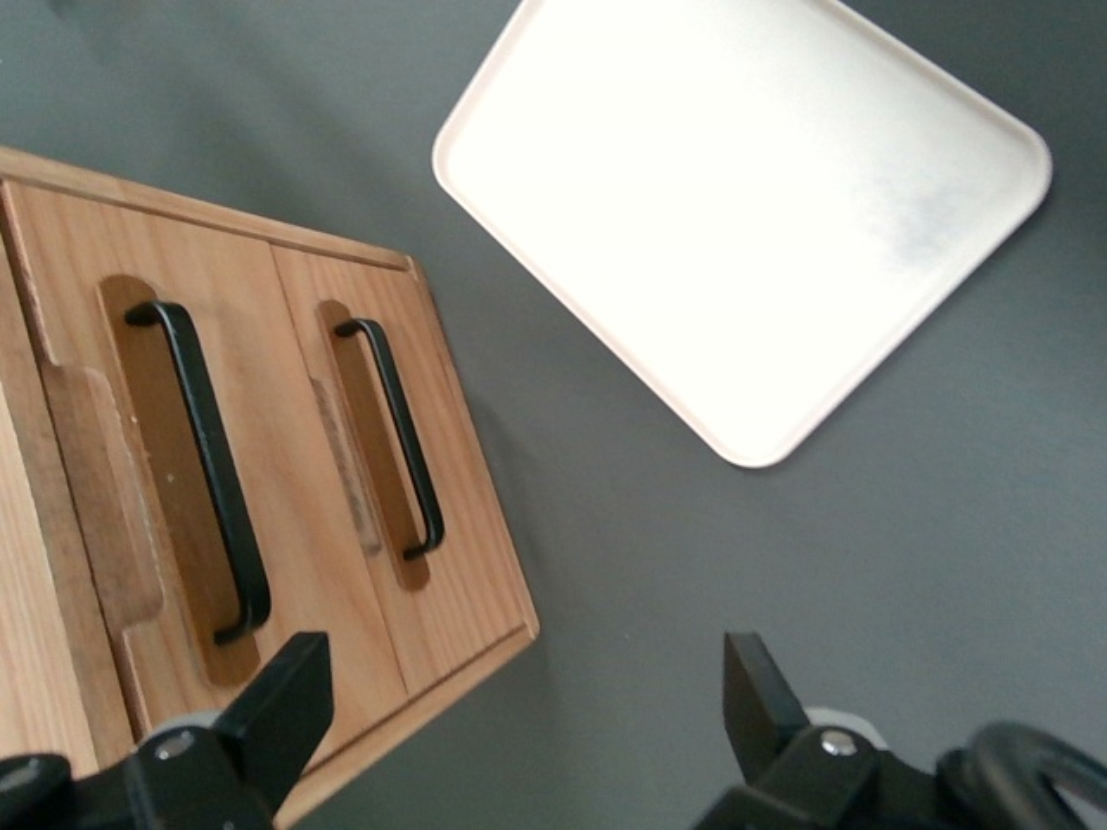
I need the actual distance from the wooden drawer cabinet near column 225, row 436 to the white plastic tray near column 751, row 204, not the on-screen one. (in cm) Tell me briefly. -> 36.2 centimetres or so.
